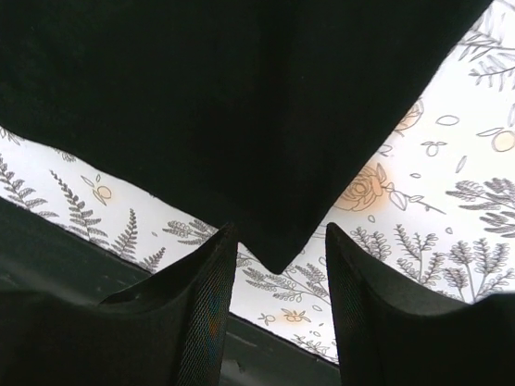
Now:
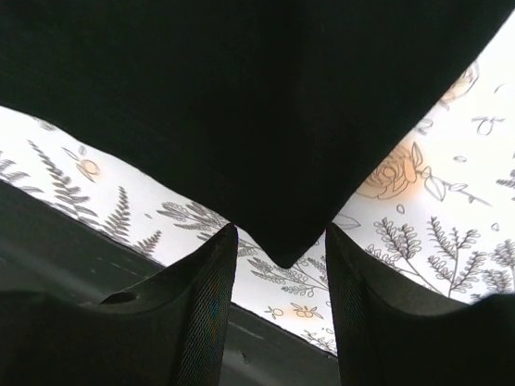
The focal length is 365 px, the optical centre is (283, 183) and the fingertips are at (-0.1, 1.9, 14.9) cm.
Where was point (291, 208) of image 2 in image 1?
[280, 221]
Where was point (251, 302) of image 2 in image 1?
[246, 310]
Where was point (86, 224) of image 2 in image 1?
[97, 244]
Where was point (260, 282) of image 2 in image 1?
[254, 291]
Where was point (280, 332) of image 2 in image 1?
[272, 338]
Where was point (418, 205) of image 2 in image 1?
[385, 215]
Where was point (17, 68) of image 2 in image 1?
[49, 110]
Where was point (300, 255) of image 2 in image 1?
[288, 263]
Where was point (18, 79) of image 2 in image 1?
[50, 118]
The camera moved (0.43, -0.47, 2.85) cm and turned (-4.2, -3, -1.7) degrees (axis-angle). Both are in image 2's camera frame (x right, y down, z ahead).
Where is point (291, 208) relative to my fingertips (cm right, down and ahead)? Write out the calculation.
In image 1: (280, 221)
Lens distortion: small
With the camera's turn undone = (280, 221) rotated by (4.2, 3, 1.7) degrees = (298, 194)
Parallax in y = 194 - 208 = -14 px
Pixels from centre = 194 - 183 = 11 px
Depth = (focal length · move down - pixels from centre · move ahead) / parallax = (365 · (-0.47) - 11 · 2.85) / (-14) = (-171.55 - 31.35) / (-14) = -202.9 / (-14) = 14.5 cm
Right of the camera = (x - centre x) · depth / focal length = (291 - 283) · 14.5 / 365 = 0.3 cm
Down from the camera = (y - centre y) · depth / focal length = (208 - 183) · 14.5 / 365 = 1.0 cm
From the fingertips = (right, down, depth) - fingertips = (0.3, 1.0, 14.5) - (-0.1, 1.9, 14.9) = (0.4, -0.9, -0.4) cm
Between the fingers? yes
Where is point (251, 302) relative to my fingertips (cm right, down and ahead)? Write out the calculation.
In image 1: (246, 310)
Lens distortion: small
With the camera's turn undone = (246, 310) rotated by (4.2, 3, 1.7) degrees = (263, 279)
Parallax in y = 279 - 302 = -23 px
Pixels from centre = 279 - 183 = 96 px
Depth = (focal length · move down - pixels from centre · move ahead) / parallax = (365 · (-0.47) - 96 · 2.85) / (-23) = (-171.55 - 273.6) / (-23) = -445.15 / (-23) = 19.4 cm
Right of the camera = (x - centre x) · depth / focal length = (251 - 283) · 19.4 / 365 = -1.7 cm
Down from the camera = (y - centre y) · depth / focal length = (302 - 183) · 19.4 / 365 = 6.3 cm
From the fingertips = (right, down, depth) - fingertips = (-1.7, 6.3, 19.4) - (-0.1, 1.9, 14.9) = (-1.6, 4.4, 4.5) cm
Between the fingers? no
